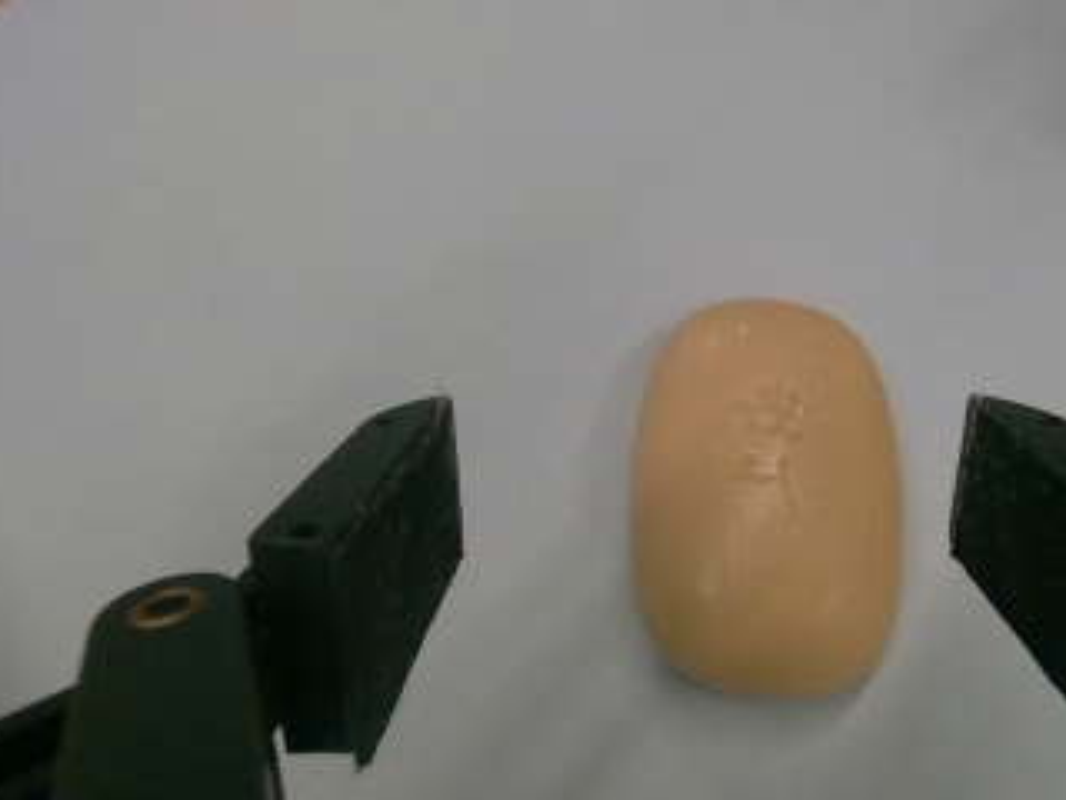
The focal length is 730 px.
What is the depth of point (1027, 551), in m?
0.084
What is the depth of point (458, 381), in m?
0.190
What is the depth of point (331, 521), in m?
0.069
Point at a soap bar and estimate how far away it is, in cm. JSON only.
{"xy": [764, 491], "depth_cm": 14.5}
